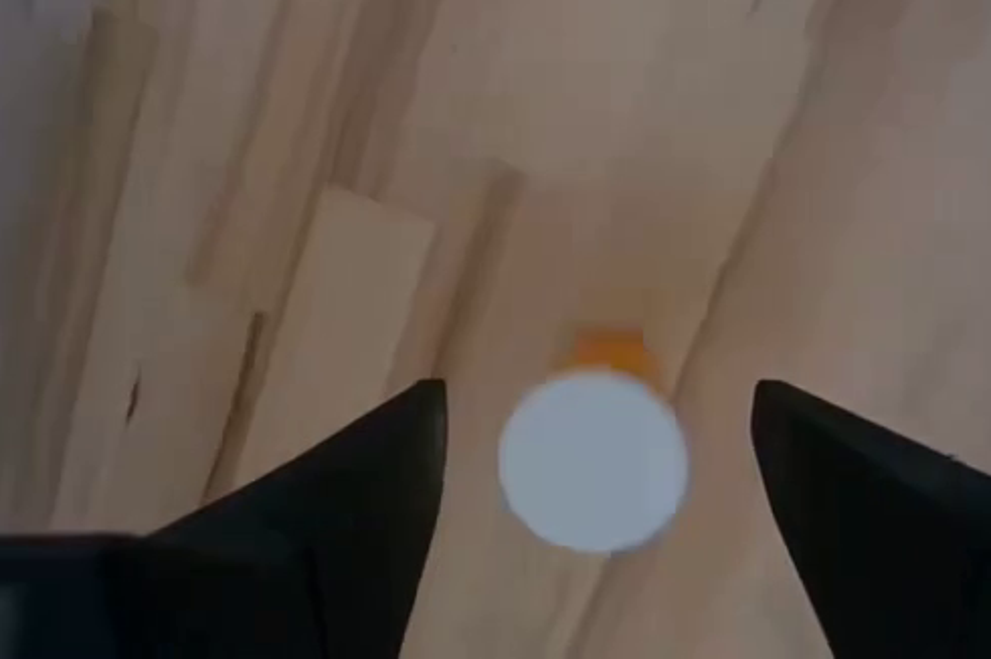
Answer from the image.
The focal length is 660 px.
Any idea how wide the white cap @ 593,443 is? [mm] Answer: approximately 44 millimetres
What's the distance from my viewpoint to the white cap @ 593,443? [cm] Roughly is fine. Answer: approximately 15 centimetres
